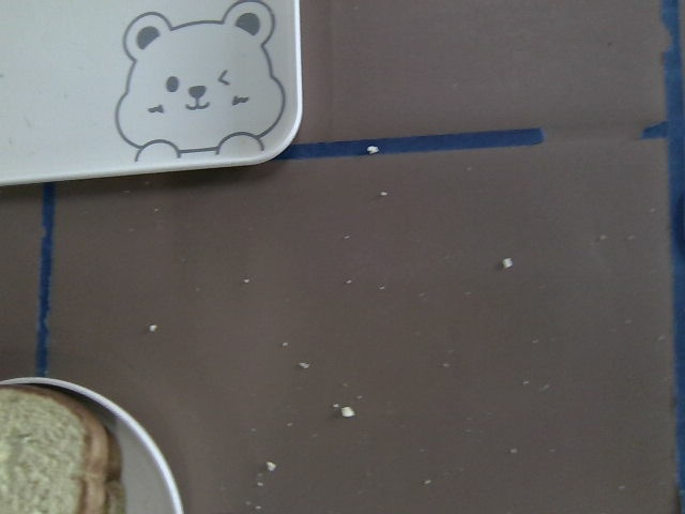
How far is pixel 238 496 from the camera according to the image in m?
0.308

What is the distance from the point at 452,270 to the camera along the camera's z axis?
29.7 cm

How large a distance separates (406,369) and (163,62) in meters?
0.255

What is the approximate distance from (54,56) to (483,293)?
33.1 cm

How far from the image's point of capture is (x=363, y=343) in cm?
30.3

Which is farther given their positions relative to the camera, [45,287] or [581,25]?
[45,287]

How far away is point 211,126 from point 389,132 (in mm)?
116

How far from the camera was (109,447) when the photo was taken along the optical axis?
30.3cm

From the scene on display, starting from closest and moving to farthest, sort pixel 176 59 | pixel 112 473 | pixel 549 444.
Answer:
pixel 549 444
pixel 112 473
pixel 176 59

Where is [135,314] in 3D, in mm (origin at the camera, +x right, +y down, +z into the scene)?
(-137, 39, 326)

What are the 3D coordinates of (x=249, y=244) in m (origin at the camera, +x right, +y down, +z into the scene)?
(-0.060, -0.007, 0.317)

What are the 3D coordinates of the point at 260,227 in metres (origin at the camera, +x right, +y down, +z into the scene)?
(-0.053, -0.018, 0.317)

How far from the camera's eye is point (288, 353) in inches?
12.18

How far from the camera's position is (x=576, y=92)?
29.2 cm

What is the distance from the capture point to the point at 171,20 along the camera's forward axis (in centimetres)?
33.1

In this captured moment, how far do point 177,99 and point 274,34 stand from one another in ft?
0.252

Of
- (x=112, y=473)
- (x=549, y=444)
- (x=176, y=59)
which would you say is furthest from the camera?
(x=176, y=59)

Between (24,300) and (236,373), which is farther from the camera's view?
(24,300)

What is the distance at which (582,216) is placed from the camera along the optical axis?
28.8cm

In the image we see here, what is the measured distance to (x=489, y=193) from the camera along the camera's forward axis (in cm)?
29.6

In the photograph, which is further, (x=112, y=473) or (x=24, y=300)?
(x=24, y=300)

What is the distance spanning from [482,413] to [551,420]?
0.039 metres

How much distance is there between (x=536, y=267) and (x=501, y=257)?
0.068 feet
